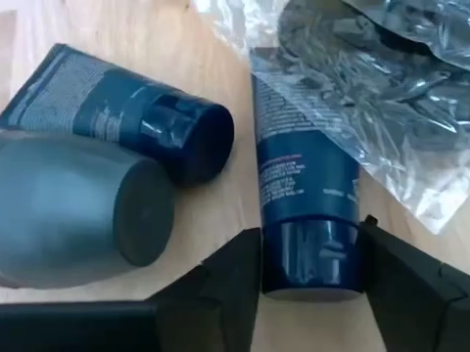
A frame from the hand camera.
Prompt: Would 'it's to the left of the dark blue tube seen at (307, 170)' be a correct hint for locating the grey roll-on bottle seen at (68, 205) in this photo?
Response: Yes.

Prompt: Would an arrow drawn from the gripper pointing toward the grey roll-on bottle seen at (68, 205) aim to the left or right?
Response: Left.

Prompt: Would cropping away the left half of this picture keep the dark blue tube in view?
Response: Yes.

